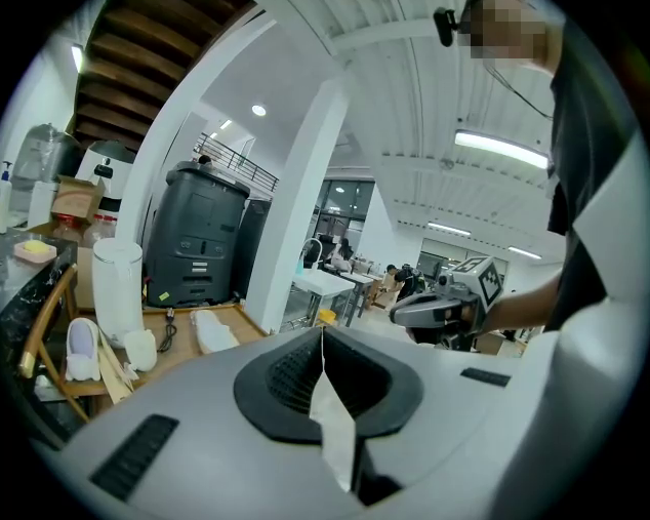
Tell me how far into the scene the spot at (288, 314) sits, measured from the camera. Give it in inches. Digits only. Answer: 63.6
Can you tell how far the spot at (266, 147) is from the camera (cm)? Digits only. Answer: 521.7
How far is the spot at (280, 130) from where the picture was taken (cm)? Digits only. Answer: 428.6
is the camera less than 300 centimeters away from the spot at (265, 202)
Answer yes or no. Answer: yes
